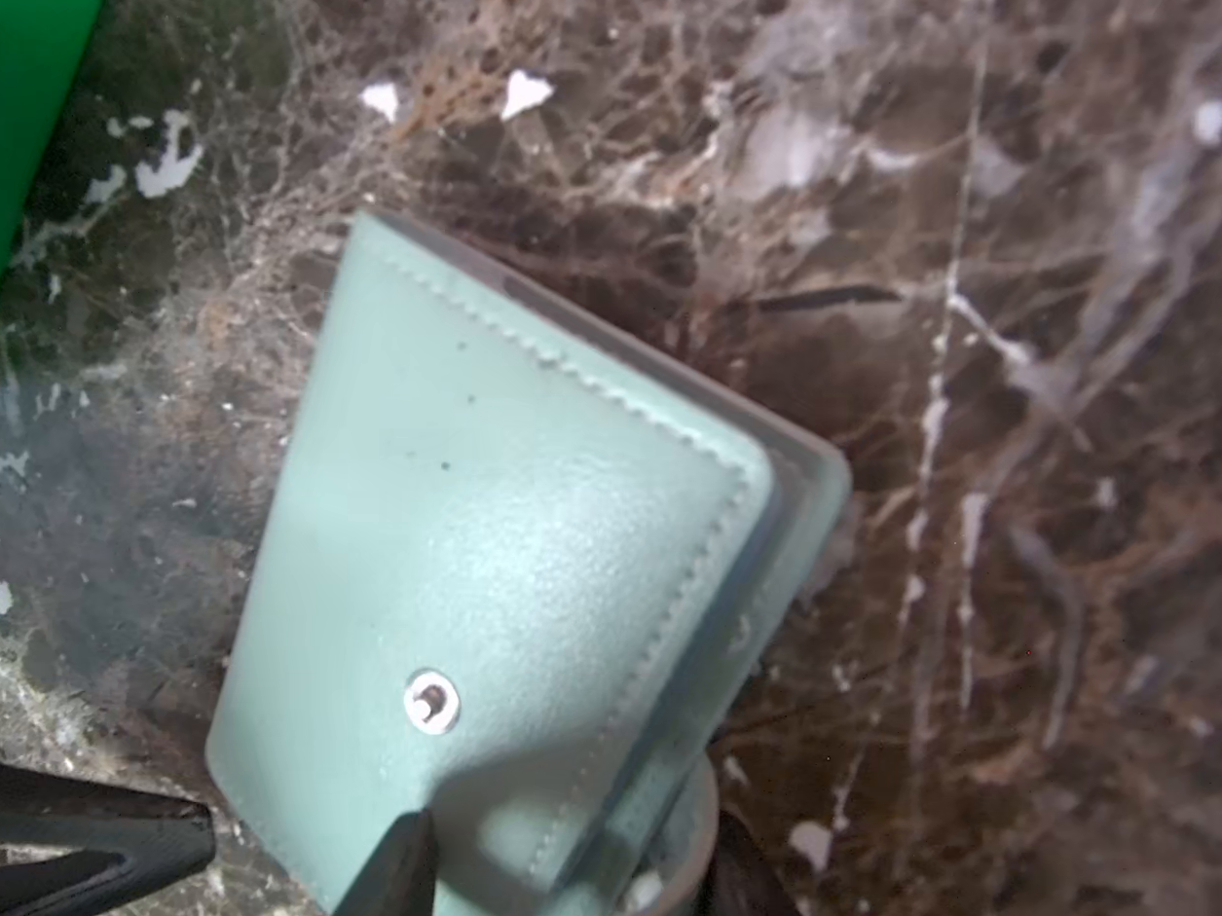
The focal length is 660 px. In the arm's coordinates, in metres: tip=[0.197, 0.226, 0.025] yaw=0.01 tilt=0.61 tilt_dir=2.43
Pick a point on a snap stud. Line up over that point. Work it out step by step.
Snap stud: pixel (432, 703)
Where the gripper would land: (551, 849)
Gap right in the image ≈ -0.015 m
Gap up in the image ≈ 0.020 m
Image right, in the arm's axes = (cos(yaw), sin(yaw)) = (cos(0.01), sin(0.01)) = (1.000, 0.010)
Image up, in the arm's axes = (-sin(yaw), cos(yaw)) = (-0.010, 1.000)
Move = gap right × image right + gap up × image up = -0.015 × (1.000, 0.010) + 0.020 × (-0.010, 1.000) = (-0.015, 0.020) m
Goal = tip + move = (0.197, 0.226) + (-0.015, 0.020) = (0.182, 0.246) m
Distance to move = √((-0.015)² + 0.020²) = 0.025 m
Lined up already (within 0.02 m)? 0.025 ≥ 0.02, so no
